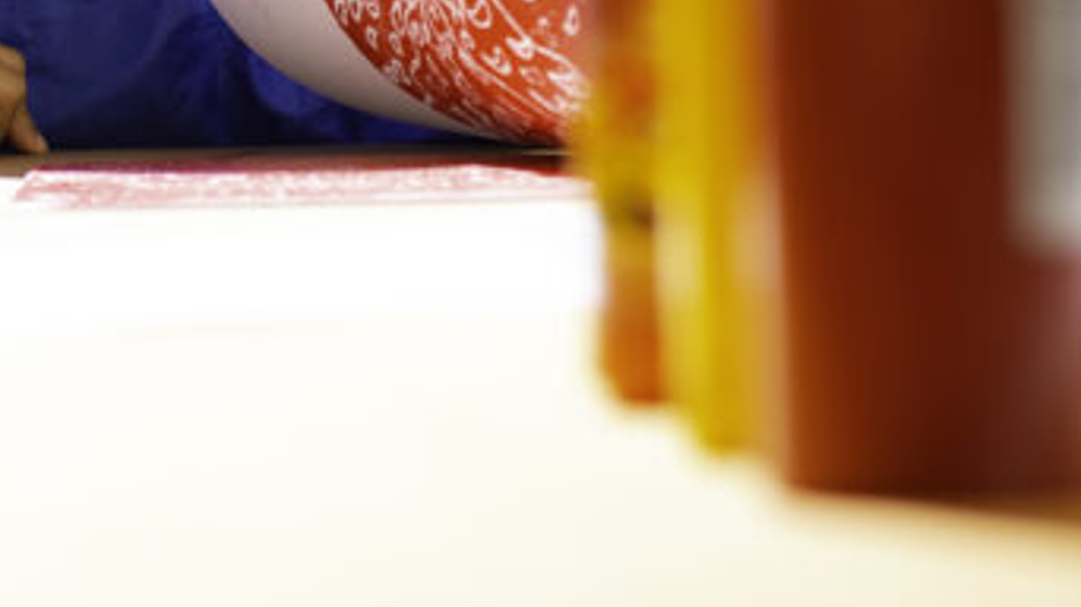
Comparing how far the paper with red print at 292,181 and the art supply container at 934,36 are from the camera, the nearer is the art supply container.
